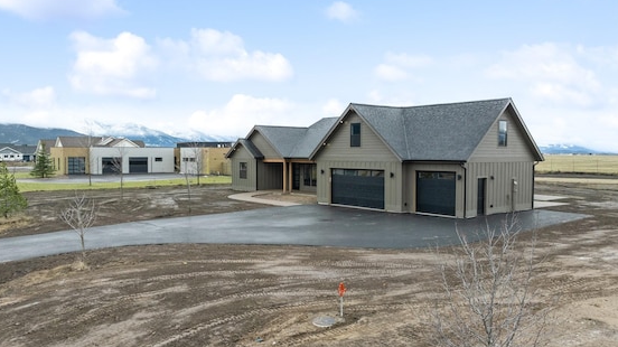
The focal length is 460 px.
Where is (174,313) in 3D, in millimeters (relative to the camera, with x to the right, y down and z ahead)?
(-2978, 3099, 10097)

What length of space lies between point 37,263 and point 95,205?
15.9m

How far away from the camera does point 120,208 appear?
2917 centimetres

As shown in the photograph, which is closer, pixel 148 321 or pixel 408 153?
pixel 148 321

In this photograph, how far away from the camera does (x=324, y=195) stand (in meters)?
31.7

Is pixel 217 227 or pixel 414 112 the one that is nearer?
pixel 217 227

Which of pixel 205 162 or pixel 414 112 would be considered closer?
pixel 414 112

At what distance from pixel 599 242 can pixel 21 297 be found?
19796 millimetres

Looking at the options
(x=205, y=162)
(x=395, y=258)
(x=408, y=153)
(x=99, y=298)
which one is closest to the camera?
(x=99, y=298)

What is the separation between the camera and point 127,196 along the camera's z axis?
36275mm

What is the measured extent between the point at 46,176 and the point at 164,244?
52.4m

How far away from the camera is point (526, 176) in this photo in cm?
2849

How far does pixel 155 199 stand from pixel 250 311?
26296 millimetres

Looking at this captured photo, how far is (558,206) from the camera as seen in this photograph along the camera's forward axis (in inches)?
1164

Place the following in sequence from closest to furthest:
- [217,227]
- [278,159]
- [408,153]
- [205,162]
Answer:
[217,227] < [408,153] < [278,159] < [205,162]

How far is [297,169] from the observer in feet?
133

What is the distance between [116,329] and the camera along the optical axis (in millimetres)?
9395

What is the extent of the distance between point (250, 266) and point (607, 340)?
30.2ft

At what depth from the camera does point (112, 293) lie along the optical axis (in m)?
11.7

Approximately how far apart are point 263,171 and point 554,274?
31.5m

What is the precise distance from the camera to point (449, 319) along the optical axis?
9398 millimetres

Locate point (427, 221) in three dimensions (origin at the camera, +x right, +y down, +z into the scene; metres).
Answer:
(6.09, 2.46, 23.96)

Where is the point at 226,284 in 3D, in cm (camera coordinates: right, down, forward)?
(-219, 297, 1222)
